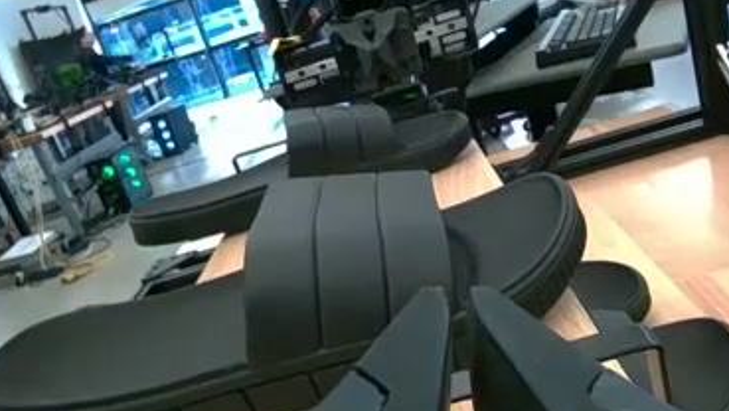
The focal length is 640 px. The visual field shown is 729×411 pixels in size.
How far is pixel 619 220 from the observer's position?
0.608m

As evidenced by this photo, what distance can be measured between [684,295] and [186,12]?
499.8 cm

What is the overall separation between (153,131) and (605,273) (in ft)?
16.220

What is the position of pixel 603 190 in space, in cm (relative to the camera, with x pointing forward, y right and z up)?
(68.2, 25.9, 1.6)

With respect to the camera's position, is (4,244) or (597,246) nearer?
(597,246)

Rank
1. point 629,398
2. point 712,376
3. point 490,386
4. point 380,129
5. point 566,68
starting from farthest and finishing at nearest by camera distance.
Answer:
1. point 566,68
2. point 380,129
3. point 712,376
4. point 490,386
5. point 629,398

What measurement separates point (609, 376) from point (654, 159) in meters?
0.718

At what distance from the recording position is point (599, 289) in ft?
1.534

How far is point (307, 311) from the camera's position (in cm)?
23.9

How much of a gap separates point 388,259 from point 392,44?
346 mm

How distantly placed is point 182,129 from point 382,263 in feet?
16.548

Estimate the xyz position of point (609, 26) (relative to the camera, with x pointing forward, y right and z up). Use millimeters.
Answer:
(1026, 403, 293)

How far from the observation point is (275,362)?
9.53 inches

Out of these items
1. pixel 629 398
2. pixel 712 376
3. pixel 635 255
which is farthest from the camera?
pixel 635 255

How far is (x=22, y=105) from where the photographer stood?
457.5 centimetres

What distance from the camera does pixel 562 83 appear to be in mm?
1000

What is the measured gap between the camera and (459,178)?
41.4 cm

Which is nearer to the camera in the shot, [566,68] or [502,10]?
[566,68]

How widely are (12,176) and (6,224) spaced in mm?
329

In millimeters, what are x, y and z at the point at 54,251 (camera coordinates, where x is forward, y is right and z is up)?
(4387, -2079, -311)

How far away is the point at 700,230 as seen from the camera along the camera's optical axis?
54.4 centimetres

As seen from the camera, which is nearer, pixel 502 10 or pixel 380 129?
pixel 380 129

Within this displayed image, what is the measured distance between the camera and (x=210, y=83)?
16.625 feet
